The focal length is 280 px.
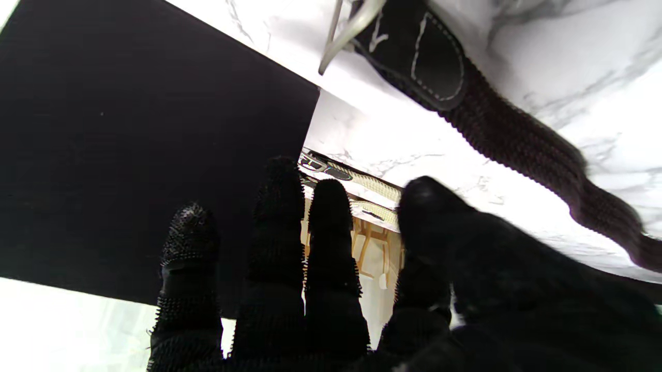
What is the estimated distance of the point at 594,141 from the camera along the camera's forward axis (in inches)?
6.15

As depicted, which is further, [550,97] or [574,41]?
[550,97]

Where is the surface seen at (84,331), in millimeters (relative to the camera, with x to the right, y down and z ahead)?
(-370, 221, 430)

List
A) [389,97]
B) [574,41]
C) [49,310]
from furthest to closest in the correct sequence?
1. [49,310]
2. [389,97]
3. [574,41]

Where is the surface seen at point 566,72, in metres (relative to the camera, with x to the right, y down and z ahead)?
(0.104, -0.050, 0.119)

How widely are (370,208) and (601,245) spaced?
29.0 centimetres

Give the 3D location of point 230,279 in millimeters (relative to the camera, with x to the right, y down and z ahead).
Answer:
(-48, 46, 145)

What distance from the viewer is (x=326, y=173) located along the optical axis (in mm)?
364

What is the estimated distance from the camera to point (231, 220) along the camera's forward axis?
14.8 cm

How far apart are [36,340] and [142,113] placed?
1.617 feet

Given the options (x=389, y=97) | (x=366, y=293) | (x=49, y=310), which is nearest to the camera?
(x=389, y=97)

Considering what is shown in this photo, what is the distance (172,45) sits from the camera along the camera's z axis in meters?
0.141

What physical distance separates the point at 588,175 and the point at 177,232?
10.03 inches

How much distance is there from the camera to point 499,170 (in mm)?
223

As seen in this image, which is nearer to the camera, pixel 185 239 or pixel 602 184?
pixel 185 239

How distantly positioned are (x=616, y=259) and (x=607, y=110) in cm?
37.8

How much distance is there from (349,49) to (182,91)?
86 mm

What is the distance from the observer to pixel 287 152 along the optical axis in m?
0.167

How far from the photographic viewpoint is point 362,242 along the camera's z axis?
0.848 m

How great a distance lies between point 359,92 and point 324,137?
84 mm

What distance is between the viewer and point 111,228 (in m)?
0.123

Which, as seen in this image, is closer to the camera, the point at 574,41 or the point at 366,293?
the point at 574,41

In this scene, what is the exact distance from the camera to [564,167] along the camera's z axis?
0.573ft
